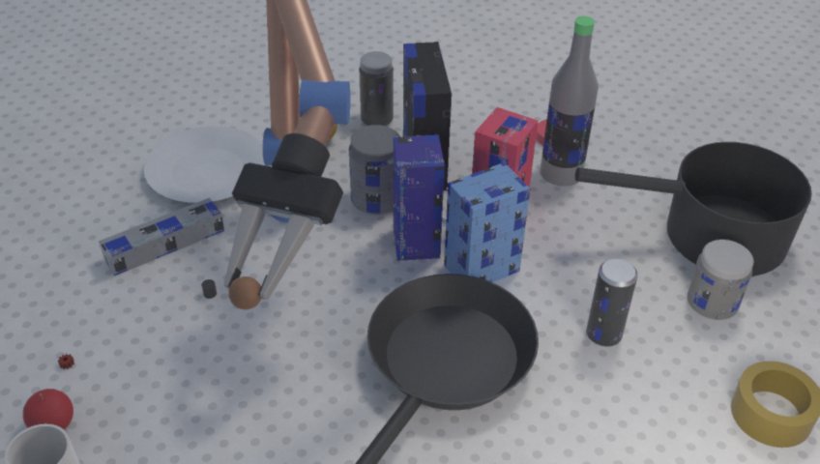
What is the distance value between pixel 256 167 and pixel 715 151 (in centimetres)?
76.1

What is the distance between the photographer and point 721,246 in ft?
4.432

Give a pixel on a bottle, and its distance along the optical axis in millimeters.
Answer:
(571, 110), 1497 millimeters

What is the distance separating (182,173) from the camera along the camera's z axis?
5.297 ft

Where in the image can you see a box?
(161, 236)

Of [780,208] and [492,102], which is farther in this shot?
[492,102]

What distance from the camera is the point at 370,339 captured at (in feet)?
4.243

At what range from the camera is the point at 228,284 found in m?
1.185

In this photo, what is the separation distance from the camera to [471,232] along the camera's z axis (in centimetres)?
133.0

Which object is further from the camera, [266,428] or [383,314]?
[383,314]

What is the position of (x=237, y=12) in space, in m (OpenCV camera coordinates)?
(-0.378, -0.482, 2.029)

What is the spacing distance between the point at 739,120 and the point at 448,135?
0.611 meters

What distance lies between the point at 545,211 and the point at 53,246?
804 millimetres

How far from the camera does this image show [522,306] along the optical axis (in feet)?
4.387

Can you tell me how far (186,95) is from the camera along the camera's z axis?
5.890 ft

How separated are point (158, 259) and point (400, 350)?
0.427 meters

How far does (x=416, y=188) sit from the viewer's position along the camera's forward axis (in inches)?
53.84

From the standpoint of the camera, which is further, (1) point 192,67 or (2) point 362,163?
(1) point 192,67

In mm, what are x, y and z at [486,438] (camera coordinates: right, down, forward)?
(102, 273, 1224)
